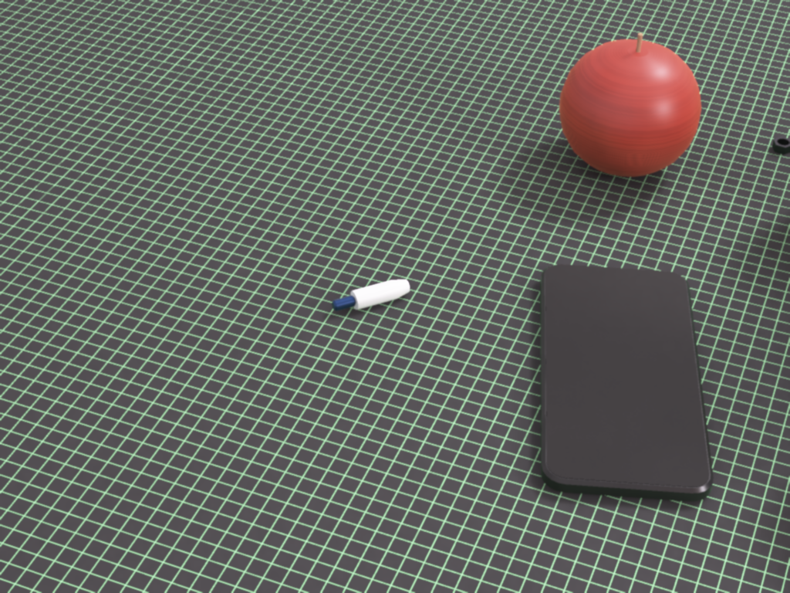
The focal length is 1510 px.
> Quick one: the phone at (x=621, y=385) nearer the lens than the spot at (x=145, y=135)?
Yes
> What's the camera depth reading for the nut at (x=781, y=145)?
33.0 inches from the camera.
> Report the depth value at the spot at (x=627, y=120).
Maybe 30.5 inches.
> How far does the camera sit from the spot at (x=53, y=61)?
About 35.4 inches.
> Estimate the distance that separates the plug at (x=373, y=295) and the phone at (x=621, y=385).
Estimated: 5.0 inches.
